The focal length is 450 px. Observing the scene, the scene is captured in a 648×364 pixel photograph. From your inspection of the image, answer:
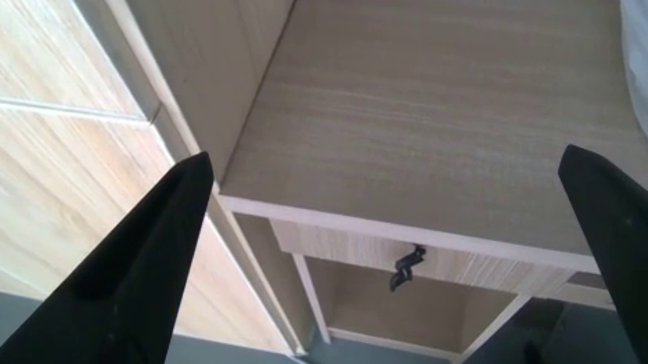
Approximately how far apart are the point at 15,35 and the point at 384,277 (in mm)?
730

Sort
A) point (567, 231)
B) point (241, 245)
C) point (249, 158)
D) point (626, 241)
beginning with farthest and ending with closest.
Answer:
point (241, 245), point (249, 158), point (567, 231), point (626, 241)

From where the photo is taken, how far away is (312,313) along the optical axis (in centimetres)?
82.7

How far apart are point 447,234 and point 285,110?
17.5 centimetres

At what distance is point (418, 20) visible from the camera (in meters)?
0.45

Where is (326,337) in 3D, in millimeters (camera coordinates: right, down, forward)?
(5, 292, 856)

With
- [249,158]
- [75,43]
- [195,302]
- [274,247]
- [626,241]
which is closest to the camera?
[626,241]

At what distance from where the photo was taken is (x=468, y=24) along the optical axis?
0.45m

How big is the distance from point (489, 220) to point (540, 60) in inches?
7.22

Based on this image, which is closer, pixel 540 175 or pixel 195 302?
pixel 540 175

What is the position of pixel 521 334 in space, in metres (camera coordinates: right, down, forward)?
(0.393, 0.303, 0.888)

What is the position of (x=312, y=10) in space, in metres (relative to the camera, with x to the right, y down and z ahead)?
(-0.012, -0.176, 0.469)

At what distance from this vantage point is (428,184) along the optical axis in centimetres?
35.3

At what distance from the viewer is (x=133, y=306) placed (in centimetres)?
8.7

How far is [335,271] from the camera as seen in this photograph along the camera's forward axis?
821mm

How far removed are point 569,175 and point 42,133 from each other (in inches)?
12.21

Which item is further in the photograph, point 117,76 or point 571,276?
point 571,276

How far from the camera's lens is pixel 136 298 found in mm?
89

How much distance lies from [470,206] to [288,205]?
137mm

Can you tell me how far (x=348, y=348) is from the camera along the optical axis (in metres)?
0.90

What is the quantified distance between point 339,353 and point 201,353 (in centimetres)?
27.5

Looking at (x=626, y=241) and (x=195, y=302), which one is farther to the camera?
(x=195, y=302)

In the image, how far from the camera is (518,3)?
0.46m
